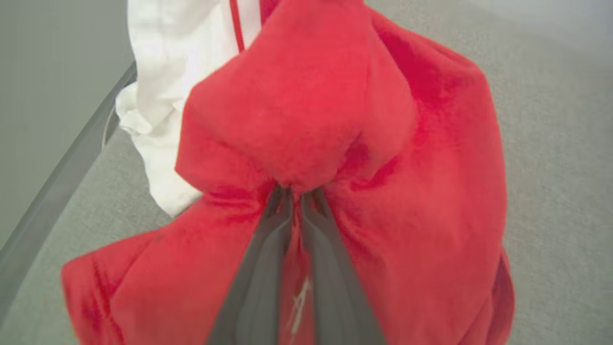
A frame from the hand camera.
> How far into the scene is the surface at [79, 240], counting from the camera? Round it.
0.15 metres.
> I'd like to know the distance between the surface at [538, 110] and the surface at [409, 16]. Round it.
Close to 0.14 metres.
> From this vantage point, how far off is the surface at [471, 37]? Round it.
The surface at [471, 37] sits about 0.21 metres away.
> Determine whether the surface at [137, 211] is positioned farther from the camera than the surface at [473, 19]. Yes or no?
No.
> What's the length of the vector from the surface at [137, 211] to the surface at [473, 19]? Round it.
Approximately 0.34 metres.
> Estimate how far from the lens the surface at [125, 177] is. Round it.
Roughly 0.16 metres.
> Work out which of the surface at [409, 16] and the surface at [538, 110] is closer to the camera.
Should be the surface at [538, 110].
